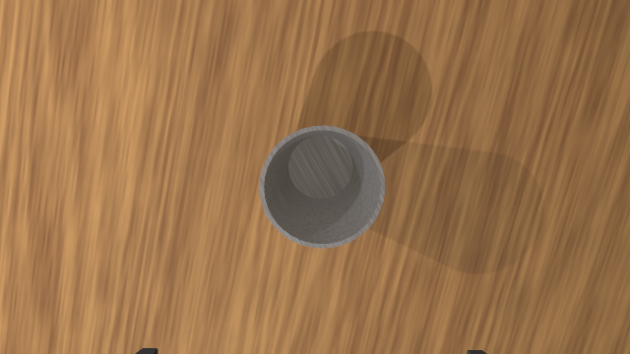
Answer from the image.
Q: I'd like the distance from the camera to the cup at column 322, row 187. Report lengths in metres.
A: About 0.422 m.
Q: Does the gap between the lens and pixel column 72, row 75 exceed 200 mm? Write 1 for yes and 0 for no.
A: 1
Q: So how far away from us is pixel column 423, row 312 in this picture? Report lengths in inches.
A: About 17.6 in.
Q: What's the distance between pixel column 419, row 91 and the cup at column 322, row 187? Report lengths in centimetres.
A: About 10.7 cm.
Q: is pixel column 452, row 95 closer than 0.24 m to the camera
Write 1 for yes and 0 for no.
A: 0
